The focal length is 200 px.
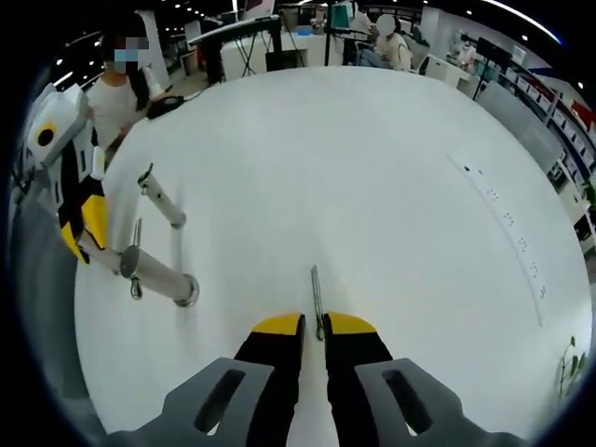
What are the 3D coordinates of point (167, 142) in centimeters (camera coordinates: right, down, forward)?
(-23.2, -14.0, 24.3)

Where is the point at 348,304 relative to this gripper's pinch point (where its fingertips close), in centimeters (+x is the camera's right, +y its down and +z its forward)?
(2.4, -0.8, 0.2)

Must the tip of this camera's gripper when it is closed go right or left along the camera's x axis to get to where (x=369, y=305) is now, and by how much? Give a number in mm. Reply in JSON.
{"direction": "right", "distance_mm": 39}

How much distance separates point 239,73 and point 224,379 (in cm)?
180.0

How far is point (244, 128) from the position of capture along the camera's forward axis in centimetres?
24.1

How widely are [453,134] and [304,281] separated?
357mm

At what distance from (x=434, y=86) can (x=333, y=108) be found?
1.744 ft

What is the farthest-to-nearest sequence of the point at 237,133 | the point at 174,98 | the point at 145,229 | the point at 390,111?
the point at 174,98 → the point at 390,111 → the point at 237,133 → the point at 145,229

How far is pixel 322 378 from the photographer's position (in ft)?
0.330

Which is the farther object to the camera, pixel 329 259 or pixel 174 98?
pixel 174 98

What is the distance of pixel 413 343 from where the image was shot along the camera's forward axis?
109 millimetres

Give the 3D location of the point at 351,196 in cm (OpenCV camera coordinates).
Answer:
(4.0, -2.9, 17.5)

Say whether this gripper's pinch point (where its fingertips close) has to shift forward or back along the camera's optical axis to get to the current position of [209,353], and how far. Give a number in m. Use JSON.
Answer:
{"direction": "back", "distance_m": 0.019}

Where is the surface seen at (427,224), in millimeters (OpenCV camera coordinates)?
(111, -3, 159)

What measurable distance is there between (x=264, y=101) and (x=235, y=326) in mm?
340

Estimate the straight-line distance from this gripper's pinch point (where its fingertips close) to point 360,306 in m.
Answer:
0.033

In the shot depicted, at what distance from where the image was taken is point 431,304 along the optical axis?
0.403 ft

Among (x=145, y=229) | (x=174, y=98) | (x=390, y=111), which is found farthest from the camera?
(x=174, y=98)

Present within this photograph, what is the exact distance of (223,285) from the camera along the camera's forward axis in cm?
13.4

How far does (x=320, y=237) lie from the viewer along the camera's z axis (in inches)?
6.07

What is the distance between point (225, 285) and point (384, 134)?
0.837ft

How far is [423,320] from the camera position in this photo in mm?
117

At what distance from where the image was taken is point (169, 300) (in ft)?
0.408

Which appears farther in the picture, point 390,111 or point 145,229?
point 390,111

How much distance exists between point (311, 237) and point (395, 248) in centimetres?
6.9

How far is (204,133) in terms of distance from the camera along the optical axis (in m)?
0.243
